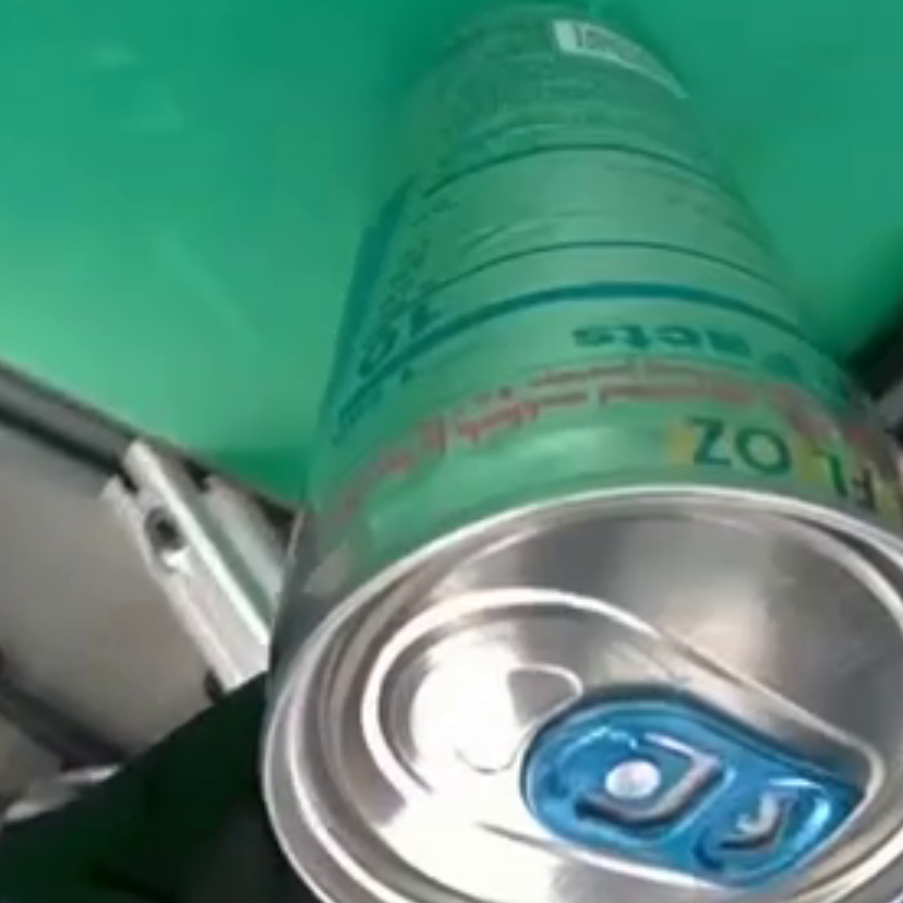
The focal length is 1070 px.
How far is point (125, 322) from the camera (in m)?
0.214
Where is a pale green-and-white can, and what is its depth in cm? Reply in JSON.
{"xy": [584, 404], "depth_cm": 7.0}
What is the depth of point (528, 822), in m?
0.077
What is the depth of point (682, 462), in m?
0.065
